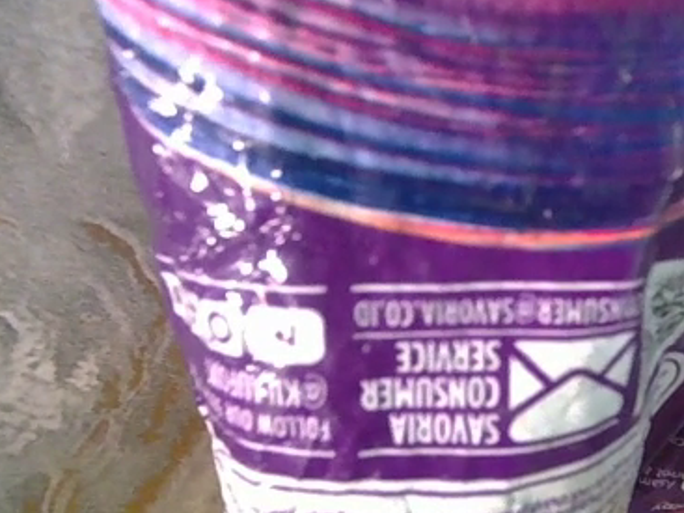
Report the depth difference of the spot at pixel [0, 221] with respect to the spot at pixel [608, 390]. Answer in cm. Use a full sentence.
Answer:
The front-to-back separation from the spot at pixel [608, 390] back to the spot at pixel [0, 221] is 2 cm.
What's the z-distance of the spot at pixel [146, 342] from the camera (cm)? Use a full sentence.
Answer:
Seen from the camera, the spot at pixel [146, 342] lies at a depth of 8 cm.
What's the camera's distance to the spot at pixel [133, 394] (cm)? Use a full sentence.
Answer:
The spot at pixel [133, 394] appears at a camera distance of 9 cm.
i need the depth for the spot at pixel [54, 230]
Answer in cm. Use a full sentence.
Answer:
The range from the camera to the spot at pixel [54, 230] is 8 cm.
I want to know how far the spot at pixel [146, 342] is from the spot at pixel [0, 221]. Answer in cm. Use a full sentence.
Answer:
The distance of the spot at pixel [146, 342] from the spot at pixel [0, 221] is about 2 cm.
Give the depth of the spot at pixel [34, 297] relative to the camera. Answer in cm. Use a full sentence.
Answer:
The z-distance from the camera to the spot at pixel [34, 297] is 8 cm.
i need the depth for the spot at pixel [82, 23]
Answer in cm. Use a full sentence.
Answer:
The distance between the camera and the spot at pixel [82, 23] comes out to 8 cm.
